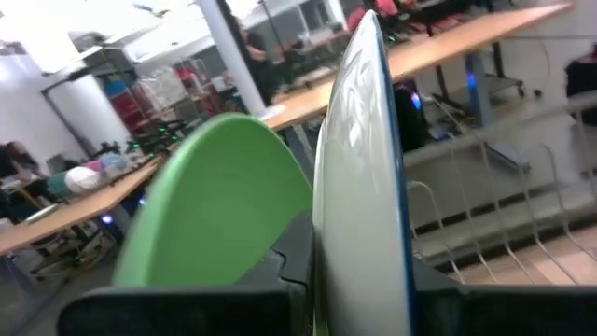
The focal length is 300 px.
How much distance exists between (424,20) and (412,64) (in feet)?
3.638

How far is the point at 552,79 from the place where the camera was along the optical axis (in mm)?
2527

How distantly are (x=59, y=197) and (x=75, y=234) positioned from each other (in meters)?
1.037

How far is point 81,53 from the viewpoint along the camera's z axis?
12.800 ft

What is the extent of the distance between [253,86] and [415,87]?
52.21 inches

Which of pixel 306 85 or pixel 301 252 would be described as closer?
pixel 301 252

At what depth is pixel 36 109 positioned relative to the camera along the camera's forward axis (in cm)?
322.2

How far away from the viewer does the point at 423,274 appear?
0.062 m

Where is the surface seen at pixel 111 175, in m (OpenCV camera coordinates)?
(-1.621, 0.036, 2.562)

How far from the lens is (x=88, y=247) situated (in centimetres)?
326.1

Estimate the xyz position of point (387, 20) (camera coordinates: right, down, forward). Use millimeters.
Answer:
(732, -1277, 2544)

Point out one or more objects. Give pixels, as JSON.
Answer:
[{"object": "round blue speckled plate", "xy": [359, 177]}]

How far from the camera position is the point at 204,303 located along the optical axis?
35mm

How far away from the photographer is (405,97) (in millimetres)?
2278

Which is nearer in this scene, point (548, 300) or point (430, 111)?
point (548, 300)

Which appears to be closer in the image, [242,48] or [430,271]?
[430,271]

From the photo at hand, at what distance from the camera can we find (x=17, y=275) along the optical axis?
2.716m

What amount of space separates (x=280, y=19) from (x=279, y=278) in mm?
3115
